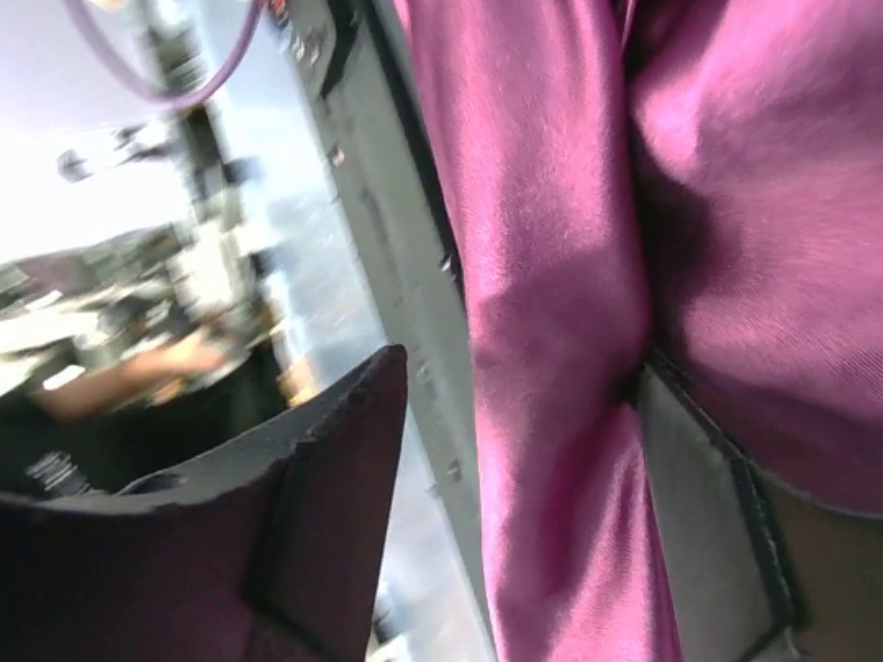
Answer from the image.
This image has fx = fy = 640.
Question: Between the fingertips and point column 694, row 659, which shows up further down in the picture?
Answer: point column 694, row 659

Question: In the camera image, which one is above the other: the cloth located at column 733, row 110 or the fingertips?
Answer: the cloth located at column 733, row 110

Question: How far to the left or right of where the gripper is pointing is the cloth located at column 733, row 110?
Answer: 37 millimetres to the right

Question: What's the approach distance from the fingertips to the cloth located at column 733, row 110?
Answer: 8 millimetres

